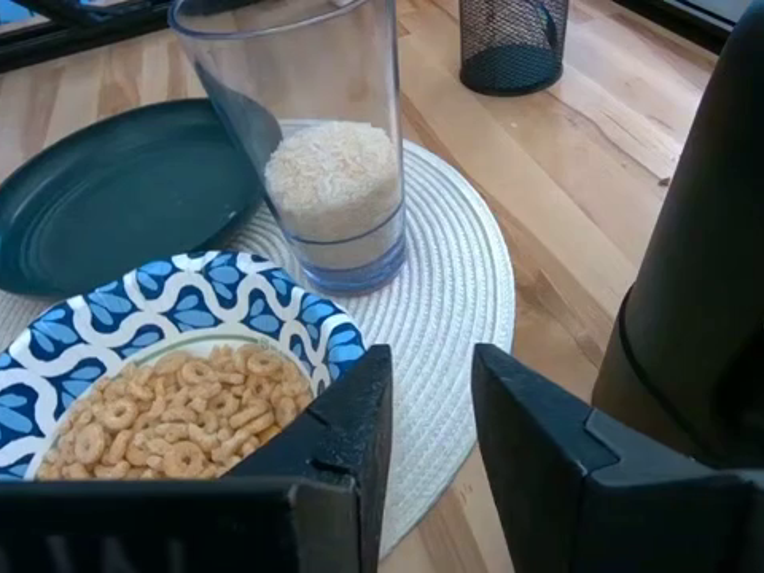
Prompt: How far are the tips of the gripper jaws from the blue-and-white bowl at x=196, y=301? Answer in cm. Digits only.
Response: 18.5

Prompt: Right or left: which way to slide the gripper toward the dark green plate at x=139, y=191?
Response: left

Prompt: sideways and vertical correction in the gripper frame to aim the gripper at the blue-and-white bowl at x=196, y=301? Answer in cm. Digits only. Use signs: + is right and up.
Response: -11.2, -4.0

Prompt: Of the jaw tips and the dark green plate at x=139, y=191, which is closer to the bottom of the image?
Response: the jaw tips

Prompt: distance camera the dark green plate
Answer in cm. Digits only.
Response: 36.5

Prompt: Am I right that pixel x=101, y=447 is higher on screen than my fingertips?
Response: no

